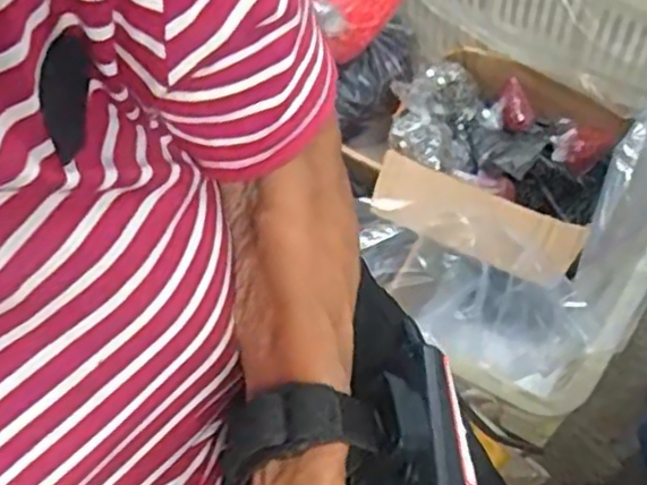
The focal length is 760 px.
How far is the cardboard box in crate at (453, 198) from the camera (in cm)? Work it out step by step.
Endpoints: (343, 150), (583, 248)
Real span ≈ 29.8 cm
Span in pixels = sqrt((583 - 343)^2 + (248 - 150)^2) = 259 px
Distance from the camera = focal length * real span / span in pixels = 760 * 29.8 / 259 = 87.4 cm
